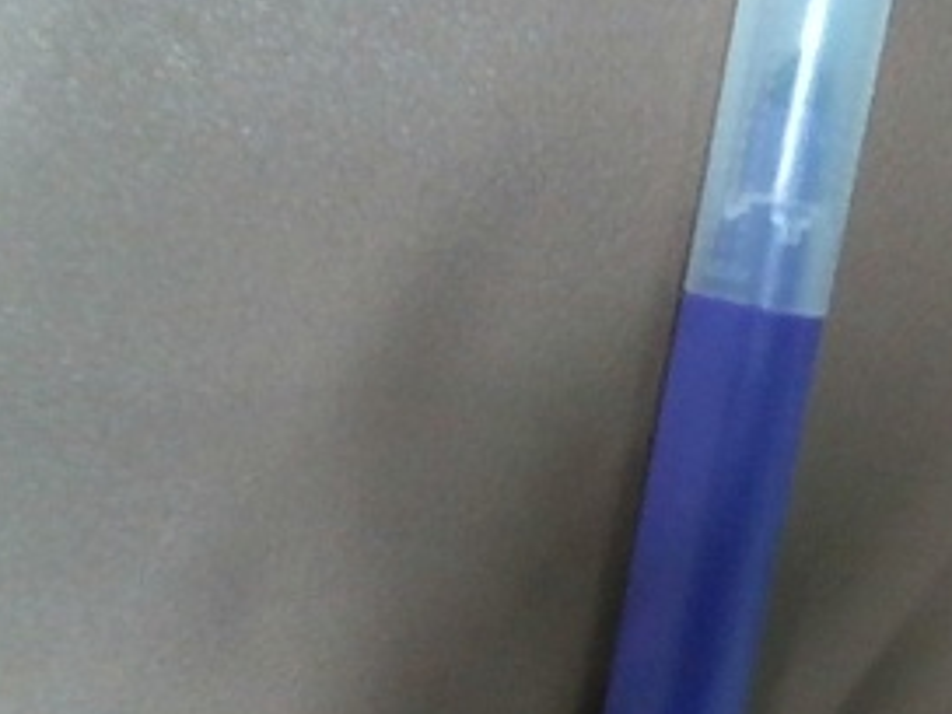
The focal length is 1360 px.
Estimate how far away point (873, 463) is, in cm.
15.3
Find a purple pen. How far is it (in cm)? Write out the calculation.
Position in the image: (698, 649)
Opposite edges: (636, 536), (774, 563)
Apparent size = sqrt((774 - 636)^2 + (563 - 536)^2) = 141 px
Actual size: about 1.5 cm
Depth = focal length * actual size / apparent size = 1360 * 1.5 / 141 = 14.5 cm
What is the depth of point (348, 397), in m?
0.14
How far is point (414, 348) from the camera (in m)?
0.14
